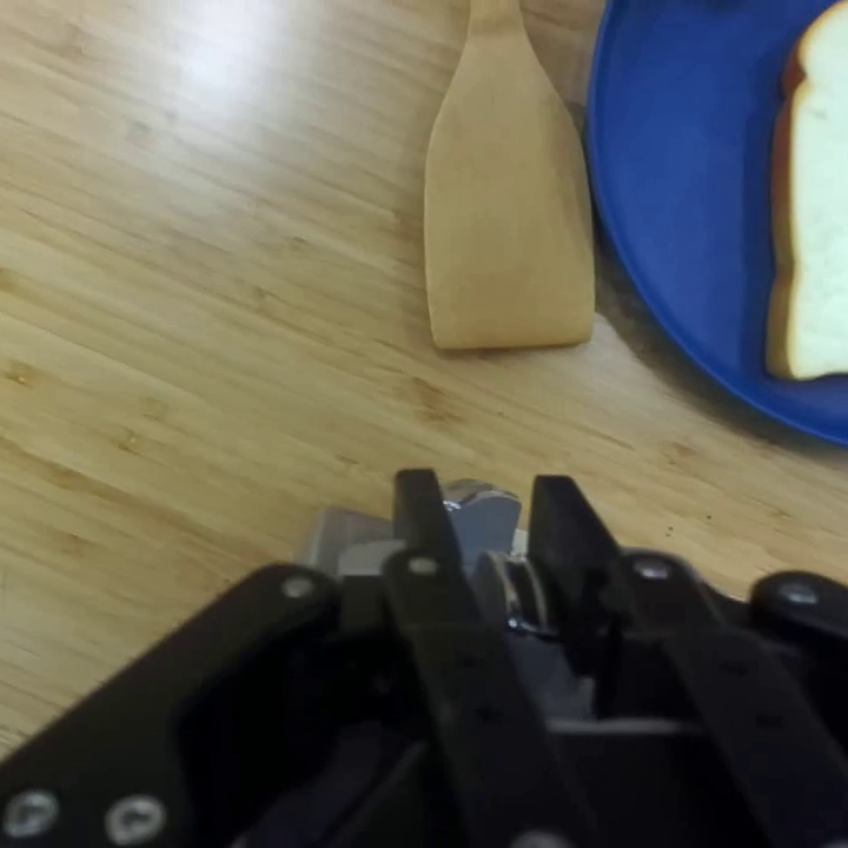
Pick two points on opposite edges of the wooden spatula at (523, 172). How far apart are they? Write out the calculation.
Physical size ~ 5.9 cm
Edges: (424, 178), (584, 169)
Size in the image = sqrt((584 - 424)**2 + (178 - 169)**2) = 160 px
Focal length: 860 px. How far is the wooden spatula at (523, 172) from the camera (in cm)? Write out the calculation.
Distance from the camera = focal length * physical size / size in the image = 860 * 5.9 / 160 = 31.7 cm
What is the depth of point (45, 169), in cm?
33.2
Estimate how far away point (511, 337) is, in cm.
32.5
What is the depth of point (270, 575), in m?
0.12
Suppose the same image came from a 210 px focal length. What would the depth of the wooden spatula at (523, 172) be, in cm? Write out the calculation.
Distance from the camera = focal length * physical size / size in the image = 210 * 5.9 / 160 = 7.7 cm
